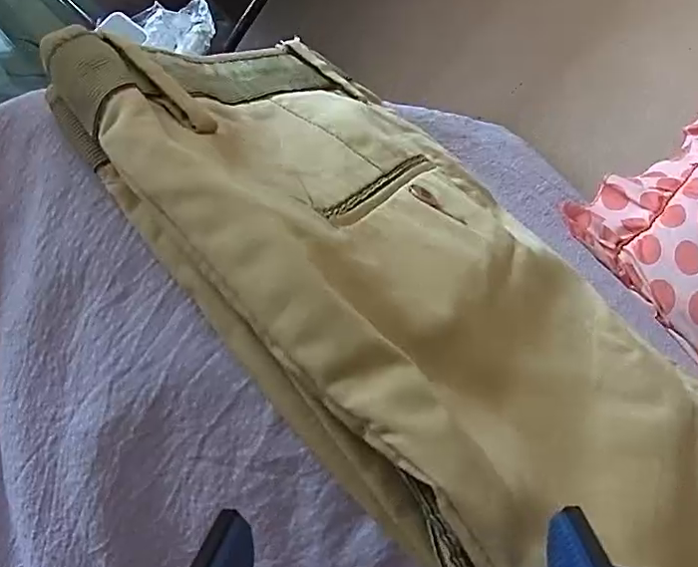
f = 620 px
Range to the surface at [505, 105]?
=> 0.699 meters.
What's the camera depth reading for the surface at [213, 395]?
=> 0.149 meters.
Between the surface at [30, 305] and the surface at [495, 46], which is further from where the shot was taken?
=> The surface at [495, 46].
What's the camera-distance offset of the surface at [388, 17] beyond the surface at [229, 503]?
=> 0.587 meters.
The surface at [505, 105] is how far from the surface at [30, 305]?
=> 0.640 meters.
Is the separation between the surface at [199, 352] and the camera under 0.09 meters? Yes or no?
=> No.
